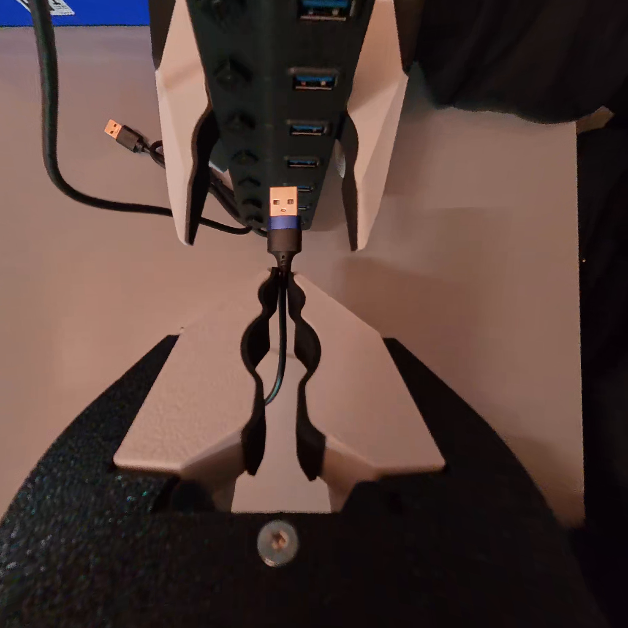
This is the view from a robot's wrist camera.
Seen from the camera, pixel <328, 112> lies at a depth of 11.5 cm.
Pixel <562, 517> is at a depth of 27.1 cm.
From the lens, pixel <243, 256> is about 27.6 cm away.
